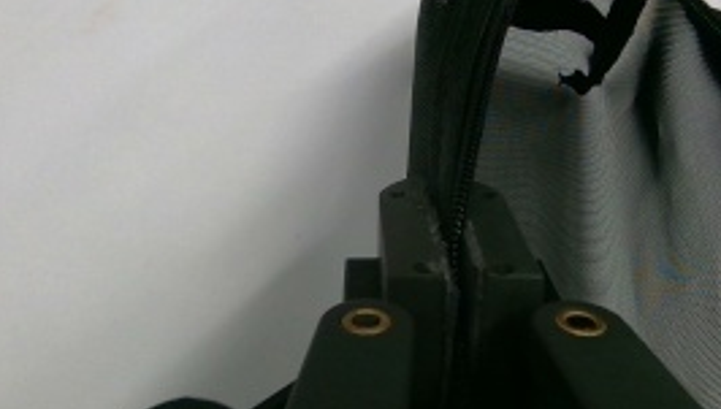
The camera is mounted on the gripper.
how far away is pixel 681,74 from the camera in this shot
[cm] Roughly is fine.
18 centimeters.
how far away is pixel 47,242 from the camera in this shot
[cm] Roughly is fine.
17 centimeters.
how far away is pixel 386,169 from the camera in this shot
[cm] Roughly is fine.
19 centimeters.
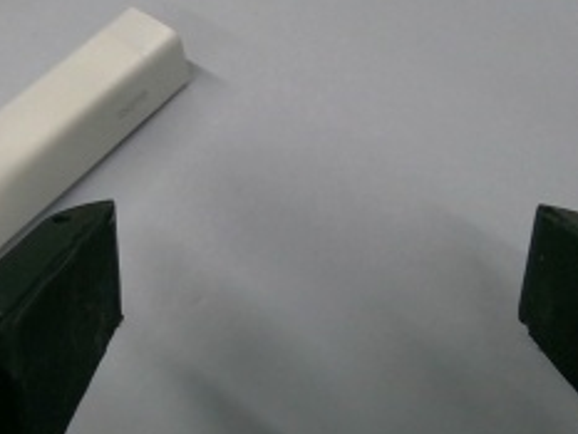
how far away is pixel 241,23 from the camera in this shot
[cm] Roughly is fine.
17 centimeters.
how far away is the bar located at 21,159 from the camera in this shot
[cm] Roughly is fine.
12 centimeters.
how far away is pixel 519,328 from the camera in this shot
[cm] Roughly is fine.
13 centimeters.
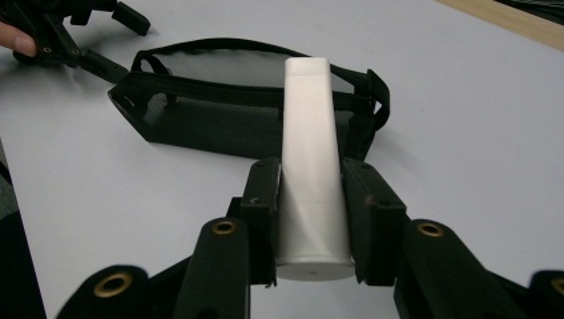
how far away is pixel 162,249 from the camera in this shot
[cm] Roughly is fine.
21 centimeters.
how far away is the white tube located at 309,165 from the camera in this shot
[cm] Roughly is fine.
10 centimeters.
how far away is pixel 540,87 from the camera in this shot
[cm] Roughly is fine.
28 centimeters.
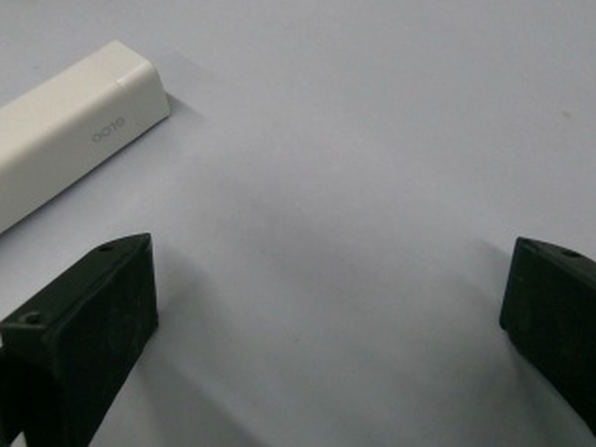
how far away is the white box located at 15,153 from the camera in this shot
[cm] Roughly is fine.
10 centimeters.
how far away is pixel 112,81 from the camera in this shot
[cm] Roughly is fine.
11 centimeters.
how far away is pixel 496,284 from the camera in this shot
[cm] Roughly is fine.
10 centimeters.
